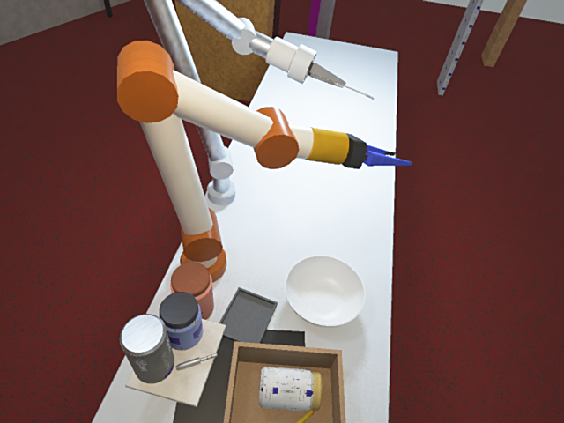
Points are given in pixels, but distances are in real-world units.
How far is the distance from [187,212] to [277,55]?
406 mm

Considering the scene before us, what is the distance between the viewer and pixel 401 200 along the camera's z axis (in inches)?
83.68

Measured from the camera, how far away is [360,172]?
3.923ft

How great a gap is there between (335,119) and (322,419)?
3.167 ft

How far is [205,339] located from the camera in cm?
71.0

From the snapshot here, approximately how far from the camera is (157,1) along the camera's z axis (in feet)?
2.203

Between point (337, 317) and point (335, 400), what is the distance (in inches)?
7.12

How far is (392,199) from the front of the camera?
1.127 metres

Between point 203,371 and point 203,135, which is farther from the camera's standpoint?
point 203,135

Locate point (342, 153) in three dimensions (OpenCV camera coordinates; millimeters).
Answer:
(114, -109, 746)

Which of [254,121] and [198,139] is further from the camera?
[198,139]

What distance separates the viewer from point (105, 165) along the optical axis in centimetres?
211.6

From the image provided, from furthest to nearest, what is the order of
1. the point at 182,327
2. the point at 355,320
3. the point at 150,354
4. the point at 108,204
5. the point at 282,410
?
the point at 108,204
the point at 355,320
the point at 282,410
the point at 182,327
the point at 150,354

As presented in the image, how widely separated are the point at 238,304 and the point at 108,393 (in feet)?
0.957

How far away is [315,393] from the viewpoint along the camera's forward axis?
0.687 metres

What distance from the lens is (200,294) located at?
2.461 feet

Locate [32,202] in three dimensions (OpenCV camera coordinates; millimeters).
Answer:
(-1203, -45, 1901)
